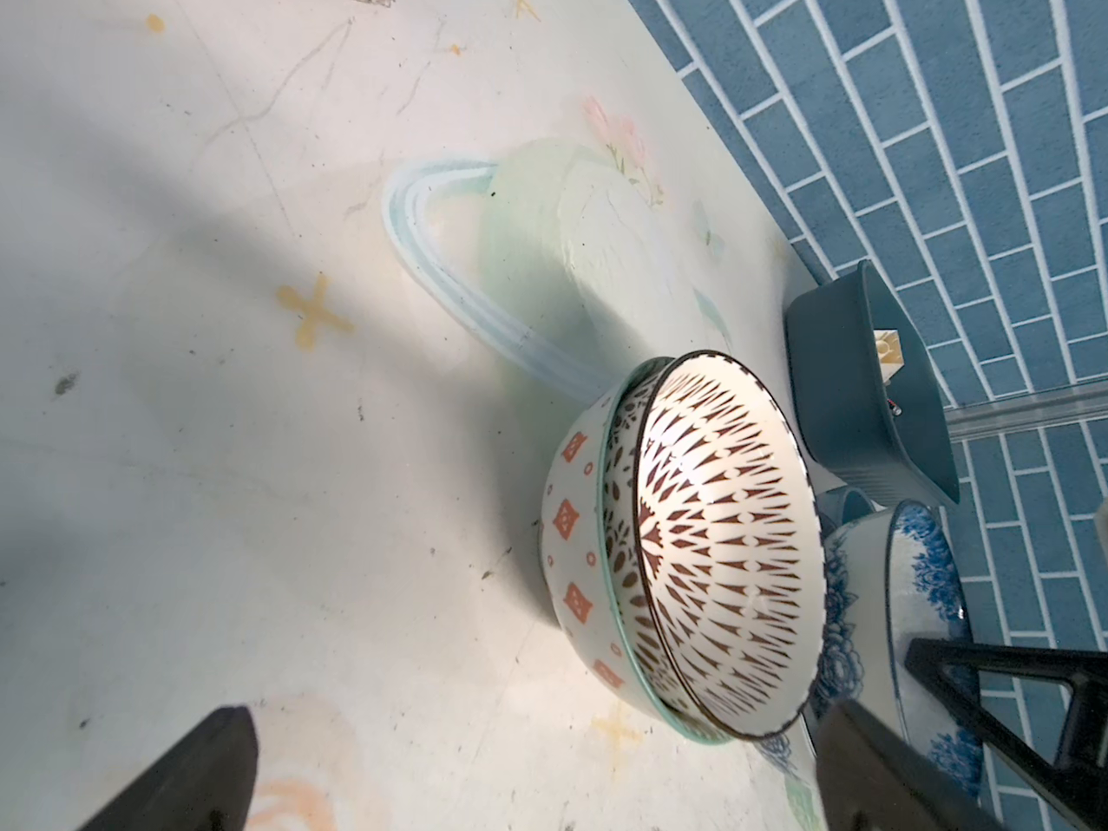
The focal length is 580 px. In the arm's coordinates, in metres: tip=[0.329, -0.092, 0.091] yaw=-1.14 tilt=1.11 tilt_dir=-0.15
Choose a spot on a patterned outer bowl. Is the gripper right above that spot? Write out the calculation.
Patterned outer bowl: pixel (575, 546)
Going straight down, the gripper lands at: (291, 684)
Offset right in the picture ≈ 0.057 m
Offset up in the picture ≈ 0.031 m
Picture right, in the arm's axes = (cos(yaw), sin(yaw)) = (cos(-1.14), sin(-1.14)) = (0.418, -0.909)
Picture up, in the arm's axes = (-sin(yaw), cos(yaw)) = (0.909, 0.418)
Move = offset right · picture right + offset up · picture up = 0.057 · (0.418, -0.909) + 0.031 · (0.909, 0.418) = (0.052, -0.039) m
Goal = tip + move = (0.329, -0.092) + (0.052, -0.039) = (0.381, -0.131) m
Distance to move = √(0.052² + (-0.039)²) = 0.065 m
Lined up (within 0.02 m)? 0.065 ≥ 0.02, so no
